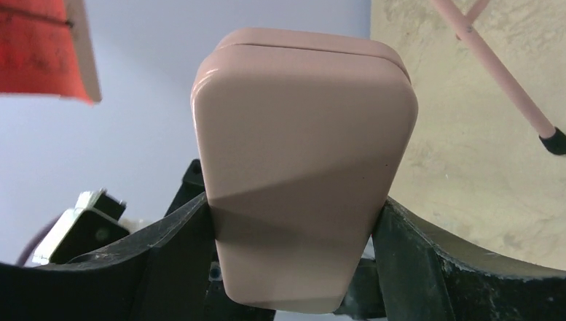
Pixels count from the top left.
Operator: Find the distance between the point at (53, 182) and the camera. I need it in millimetres. Roughly is fine. Spell it out.
Robot: six hundred ninety-nine millimetres
Operator: How far does the point at (258, 109) lie from the point of view of this shot in millimetres? Roughly is fine. Spell it out.
Robot: ninety-four millimetres
Operator: How much distance separates the camera from the point at (532, 196) in millimetres? Roughly is fine. Spell it out.
Robot: three hundred twenty-nine millimetres
Operator: the depth at the point at (151, 80) in millimetres? Roughly is fine. Spell it out.
Robot: seven hundred thirty-four millimetres
